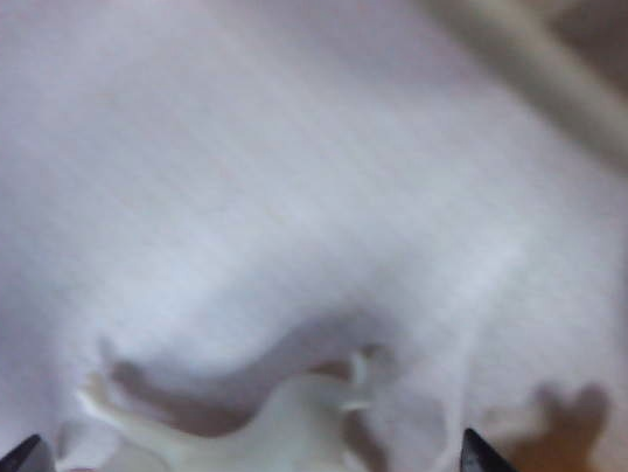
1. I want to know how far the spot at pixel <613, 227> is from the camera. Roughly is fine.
Roughly 10 centimeters from the viewpoint.
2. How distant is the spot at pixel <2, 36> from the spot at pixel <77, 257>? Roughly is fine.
About 4 centimeters.
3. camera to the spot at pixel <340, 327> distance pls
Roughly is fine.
Estimated at 10 centimeters.
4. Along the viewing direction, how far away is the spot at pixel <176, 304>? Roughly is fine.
About 10 centimeters.
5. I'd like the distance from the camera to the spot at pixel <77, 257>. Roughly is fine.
Somewhere near 10 centimeters.
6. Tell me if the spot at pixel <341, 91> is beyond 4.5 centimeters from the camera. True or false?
true
